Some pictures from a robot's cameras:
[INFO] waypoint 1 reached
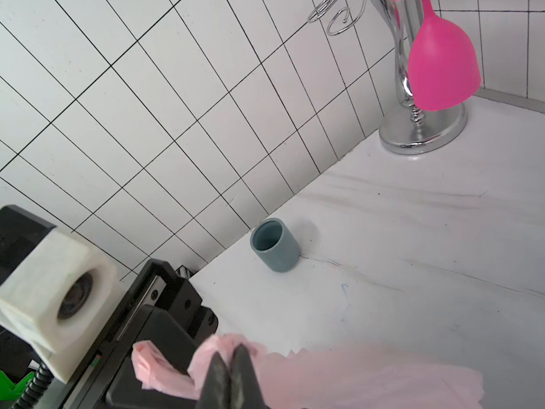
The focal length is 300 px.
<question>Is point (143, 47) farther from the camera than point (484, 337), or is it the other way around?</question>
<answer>point (143, 47)</answer>
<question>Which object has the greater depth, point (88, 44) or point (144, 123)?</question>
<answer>point (144, 123)</answer>
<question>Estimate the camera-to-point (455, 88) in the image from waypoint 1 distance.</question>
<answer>45.2cm</answer>
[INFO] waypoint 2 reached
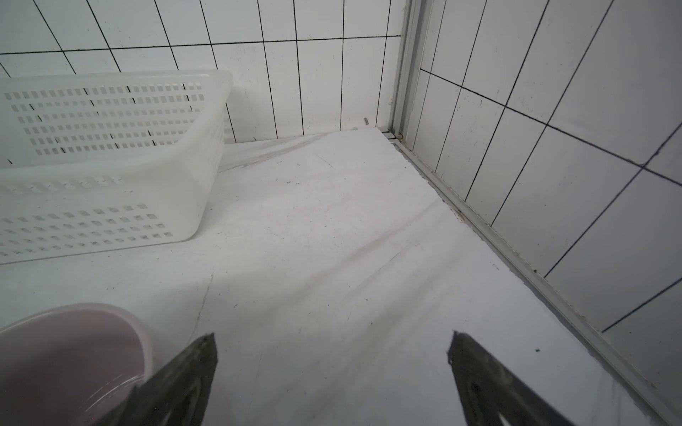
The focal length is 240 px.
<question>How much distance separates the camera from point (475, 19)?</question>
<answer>32.7cm</answer>
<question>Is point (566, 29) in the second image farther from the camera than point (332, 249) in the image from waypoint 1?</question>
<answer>no</answer>
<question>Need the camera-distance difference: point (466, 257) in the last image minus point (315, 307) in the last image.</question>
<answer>4.7cm</answer>
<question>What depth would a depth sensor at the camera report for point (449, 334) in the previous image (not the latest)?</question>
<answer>41.8cm</answer>
